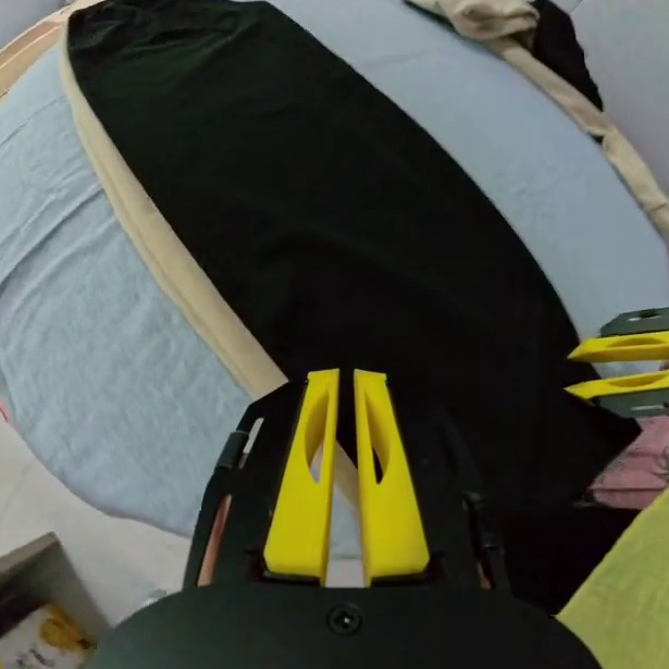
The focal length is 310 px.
distance from camera to the point at (312, 180): 266 mm
the point at (531, 500) distance to camera: 214 mm
estimated depth of the point at (362, 227): 259 mm
viewer distance to the point at (379, 639): 35 mm
camera range to the point at (196, 231): 236 mm
